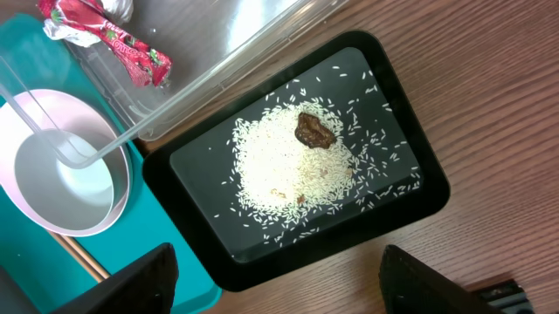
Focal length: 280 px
How long is the brown scrap in actual size in cm? Return JSON. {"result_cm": 4.1}
To pick up the brown scrap, how wide is it across in cm? Return JSON. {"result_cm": 2.8}
I need the width of the black tray. (in cm) Return JSON. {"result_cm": 19.4}
What is the length of the black tray at its widest or tallest, whichever is longer in cm? Return JSON. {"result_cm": 27.6}
The brown scrap at column 315, row 129 to the black tray at column 410, row 188, how far in cm? Return JSON. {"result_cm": 12.3}
Along the viewing direction, how far away is the black tray in cm? Return JSON. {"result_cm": 30.1}
